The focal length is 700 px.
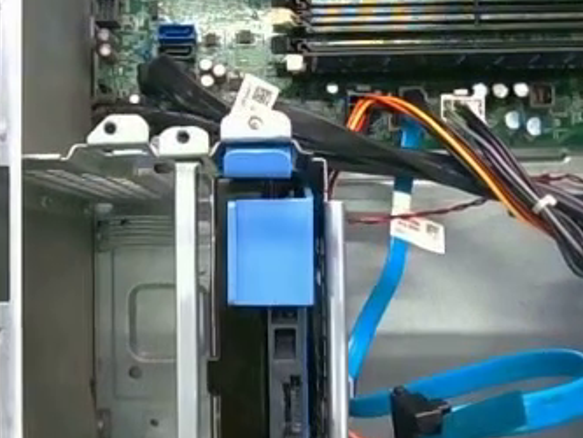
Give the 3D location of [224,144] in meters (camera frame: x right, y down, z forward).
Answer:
(-0.017, -0.018, 0.173)

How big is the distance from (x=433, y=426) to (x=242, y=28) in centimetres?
20.3

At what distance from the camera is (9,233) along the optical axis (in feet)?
0.523

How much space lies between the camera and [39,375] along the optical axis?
0.229 metres

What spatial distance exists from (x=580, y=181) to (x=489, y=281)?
0.061 m

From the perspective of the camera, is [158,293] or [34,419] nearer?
[34,419]

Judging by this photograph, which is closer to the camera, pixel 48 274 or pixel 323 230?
pixel 323 230

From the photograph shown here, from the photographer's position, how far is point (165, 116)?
0.848 ft

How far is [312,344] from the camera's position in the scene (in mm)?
179

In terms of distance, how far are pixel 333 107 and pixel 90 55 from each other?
10.9cm

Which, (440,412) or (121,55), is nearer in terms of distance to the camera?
(440,412)

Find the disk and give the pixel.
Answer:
[293, 375]

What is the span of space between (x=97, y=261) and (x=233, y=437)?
171 mm

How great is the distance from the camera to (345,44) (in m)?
0.307

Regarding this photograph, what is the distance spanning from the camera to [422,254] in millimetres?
330

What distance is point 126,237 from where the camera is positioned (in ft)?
1.059

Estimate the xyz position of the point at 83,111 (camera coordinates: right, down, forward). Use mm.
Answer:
(-85, -44, 280)

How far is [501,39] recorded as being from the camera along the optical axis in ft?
1.029
